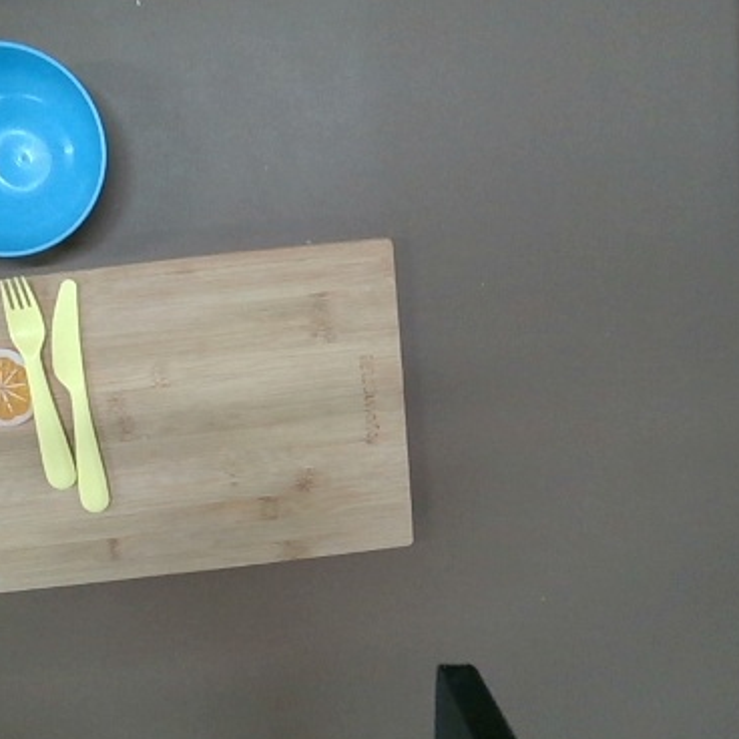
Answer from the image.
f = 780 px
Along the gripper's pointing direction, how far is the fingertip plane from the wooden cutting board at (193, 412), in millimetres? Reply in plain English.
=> Measured along the approach axis, the fingertips are short of the wooden cutting board by 414 mm.
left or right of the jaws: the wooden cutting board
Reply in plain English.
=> The wooden cutting board lies to the gripper's left.
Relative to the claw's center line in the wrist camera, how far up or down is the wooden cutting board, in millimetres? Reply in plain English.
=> To line the gripper up with the wooden cutting board in its own frame, it must move 8 mm up.
